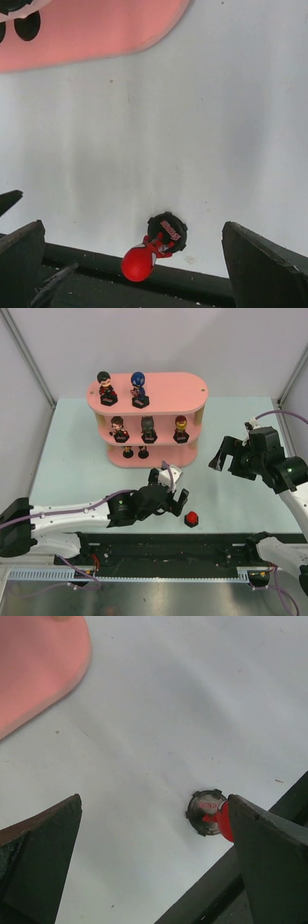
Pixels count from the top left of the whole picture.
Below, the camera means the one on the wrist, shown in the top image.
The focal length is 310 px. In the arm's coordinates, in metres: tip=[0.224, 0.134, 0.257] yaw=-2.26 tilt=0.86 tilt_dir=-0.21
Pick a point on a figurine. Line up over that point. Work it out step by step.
Figurine: pixel (154, 246)
Spot straight below the gripper: (234, 177)
Error right in the picture: about -0.083 m
Error up in the picture: about -0.082 m
Picture right, in the arm's axes = (cos(yaw), sin(yaw)) = (cos(-2.26), sin(-2.26)) = (-0.636, -0.772)
Picture up, in the arm's axes = (-sin(yaw), cos(yaw)) = (0.772, -0.636)
Move = error right * picture right + error up * picture up = -0.083 * (-0.636, -0.772) + (-0.082) * (0.772, -0.636) = (-0.011, 0.116) m
Goal = tip + move = (0.224, 0.134) + (-0.011, 0.116) = (0.213, 0.250) m
Length of the move = sqrt((-0.011)^2 + 0.116^2) = 0.117 m
Already lined up (within 0.02 m)? 0.117 >= 0.02, so no
